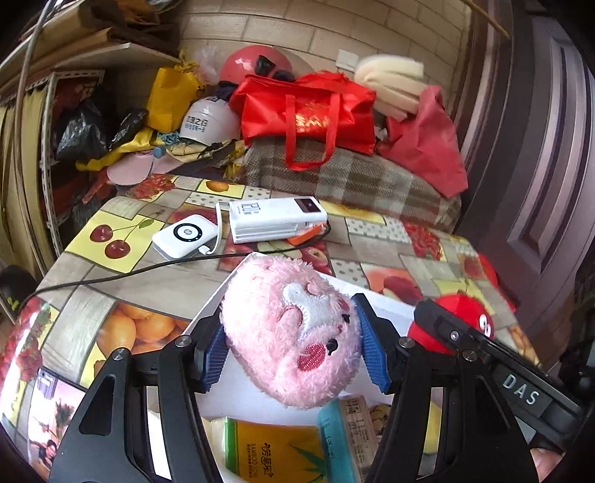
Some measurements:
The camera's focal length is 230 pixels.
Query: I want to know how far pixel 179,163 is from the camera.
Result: 23.4 in
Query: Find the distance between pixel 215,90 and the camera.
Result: 24.3 in
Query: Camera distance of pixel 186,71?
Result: 21.4 in
